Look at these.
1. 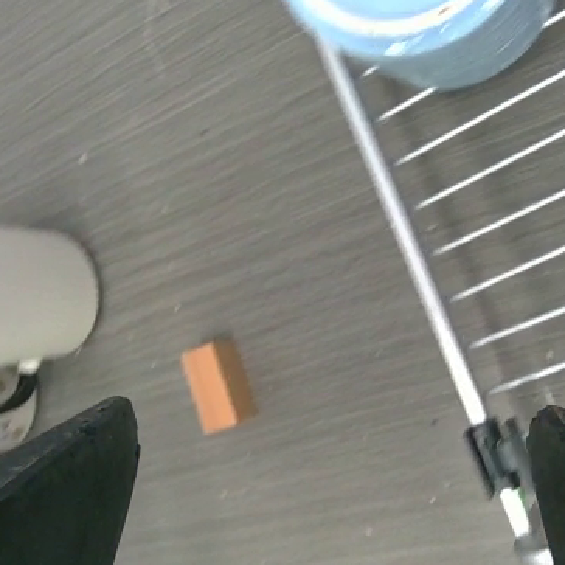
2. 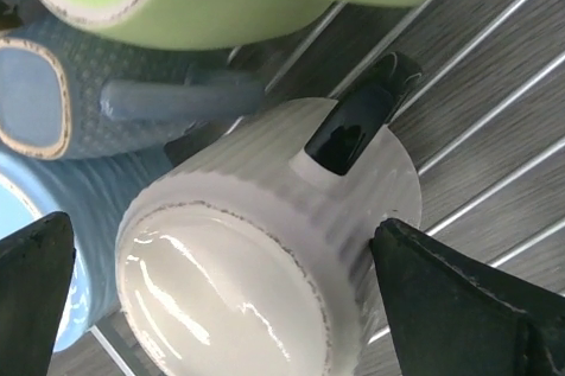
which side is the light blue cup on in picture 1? Right.
